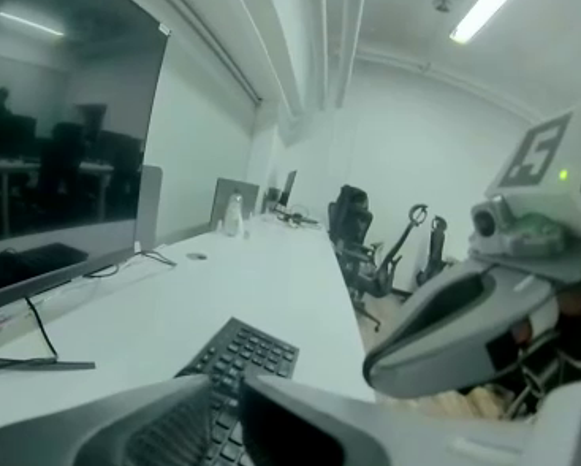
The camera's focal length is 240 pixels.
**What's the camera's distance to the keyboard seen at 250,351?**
32.4cm.

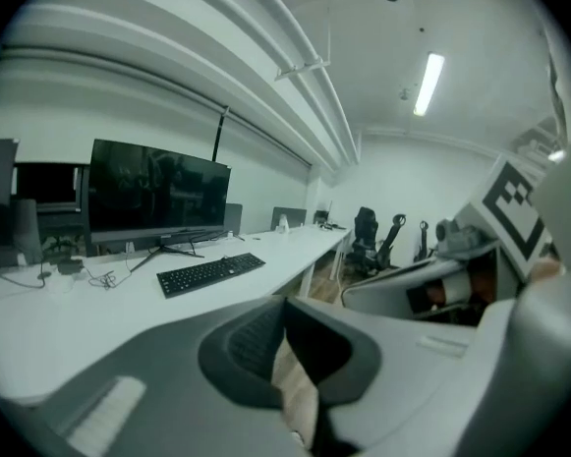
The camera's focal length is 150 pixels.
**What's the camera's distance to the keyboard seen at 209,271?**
53.3cm.

